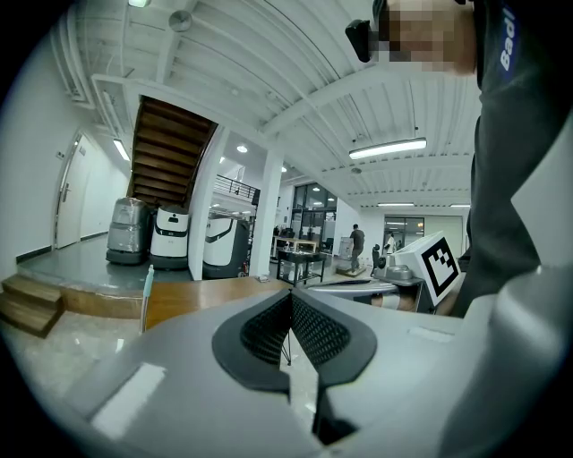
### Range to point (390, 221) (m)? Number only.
4.956

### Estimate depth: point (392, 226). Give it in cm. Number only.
489.9

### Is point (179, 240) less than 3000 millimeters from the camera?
Yes.

